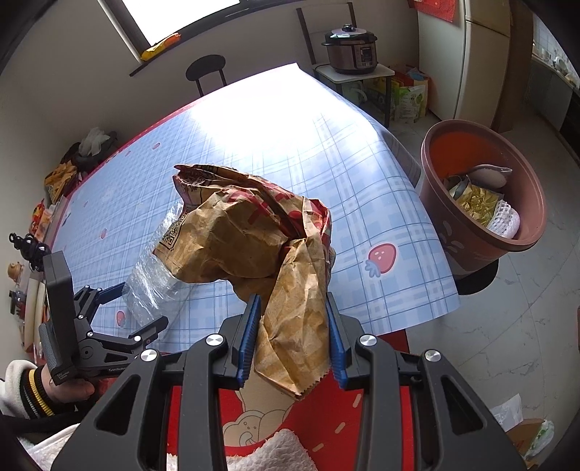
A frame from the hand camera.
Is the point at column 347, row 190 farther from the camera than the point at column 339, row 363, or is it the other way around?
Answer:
The point at column 347, row 190
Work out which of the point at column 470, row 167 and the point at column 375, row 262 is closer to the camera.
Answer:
The point at column 375, row 262
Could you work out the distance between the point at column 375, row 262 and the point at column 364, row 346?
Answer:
116 mm
